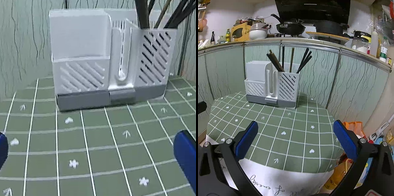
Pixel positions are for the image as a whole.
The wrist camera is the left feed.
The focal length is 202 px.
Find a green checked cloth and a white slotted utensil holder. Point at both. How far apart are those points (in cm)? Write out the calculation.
Green checked cloth: pixel (90, 167), depth ≈ 28.2 cm
White slotted utensil holder: pixel (109, 58), depth ≈ 36.0 cm
Offset across the image ≈ 17.1 cm
Depth offset = 36.0 - 28.2 = 7.8 cm
Total distance = √(offset across the image² + depth offset²) = √(17.1² + 7.8²) = 18.8 cm
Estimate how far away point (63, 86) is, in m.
0.37
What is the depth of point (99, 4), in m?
0.68
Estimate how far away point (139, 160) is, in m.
0.29
